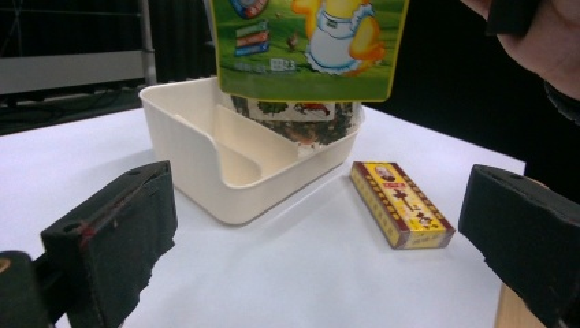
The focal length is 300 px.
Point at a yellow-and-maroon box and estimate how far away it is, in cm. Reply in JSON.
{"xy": [416, 227], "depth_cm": 26.7}
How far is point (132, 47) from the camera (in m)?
1.73
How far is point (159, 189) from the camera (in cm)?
8.1
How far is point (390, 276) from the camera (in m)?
0.24
